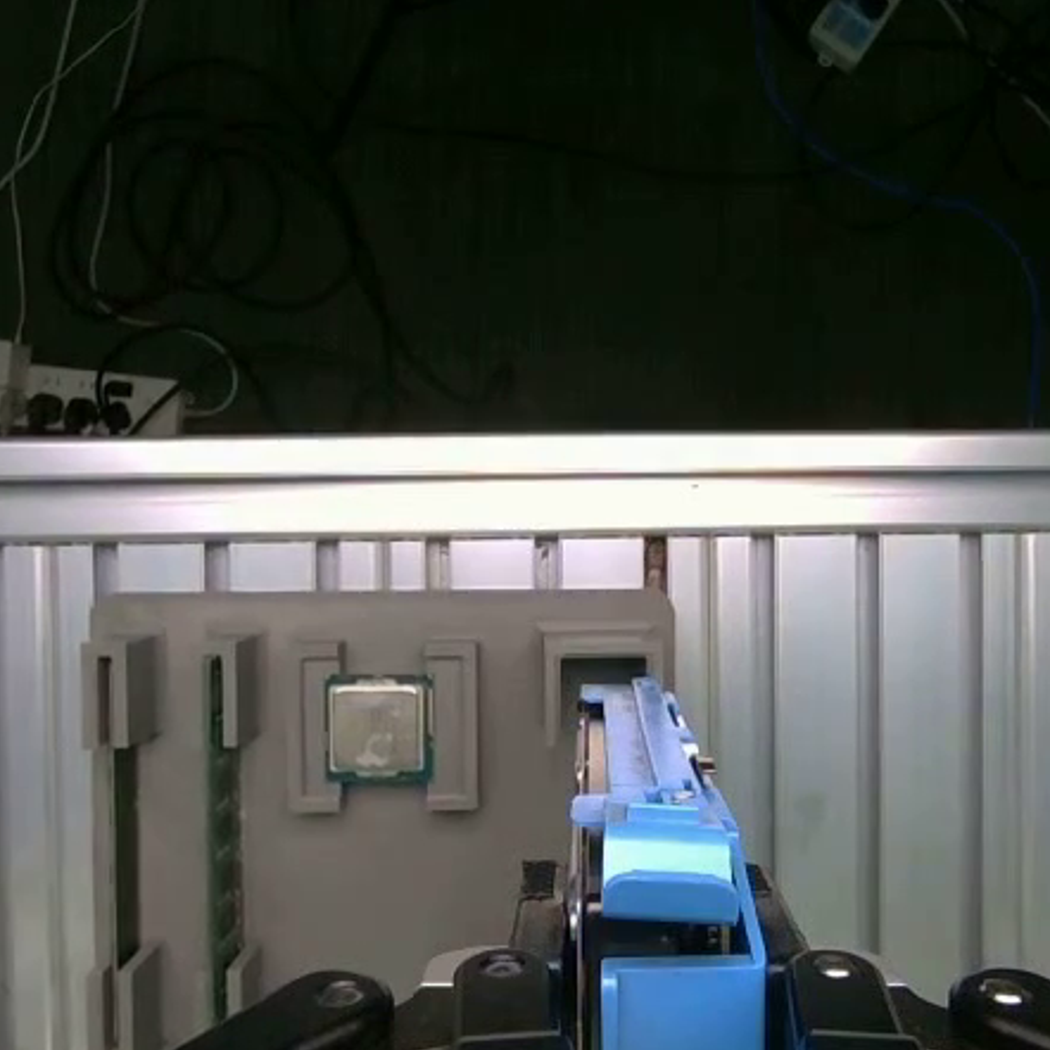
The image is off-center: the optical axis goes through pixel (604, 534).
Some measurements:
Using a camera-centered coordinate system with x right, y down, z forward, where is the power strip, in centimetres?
[-64.4, -17.7, 114.2]
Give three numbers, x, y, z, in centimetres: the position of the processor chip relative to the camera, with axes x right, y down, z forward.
[-7.6, 6.6, 32.0]
